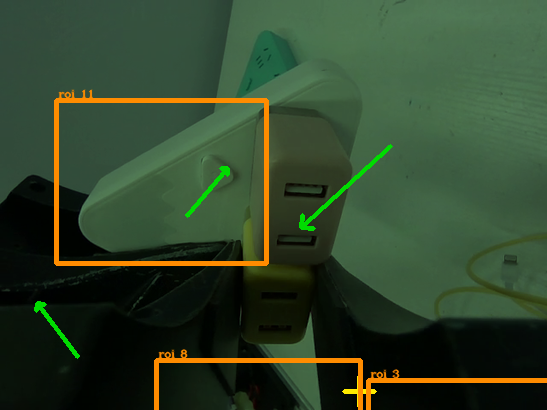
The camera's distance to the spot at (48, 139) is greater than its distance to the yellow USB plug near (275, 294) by 0.361 m.
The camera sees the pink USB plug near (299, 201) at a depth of 0.097 m.
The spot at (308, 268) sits 0.116 m from the camera.
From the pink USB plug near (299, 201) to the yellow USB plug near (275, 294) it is 0.041 m.
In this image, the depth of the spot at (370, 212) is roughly 0.321 m.
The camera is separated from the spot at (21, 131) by 0.458 m.
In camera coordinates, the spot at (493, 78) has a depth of 0.235 m.
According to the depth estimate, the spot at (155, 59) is 0.518 m from the camera.
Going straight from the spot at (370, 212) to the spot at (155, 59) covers 0.416 m.
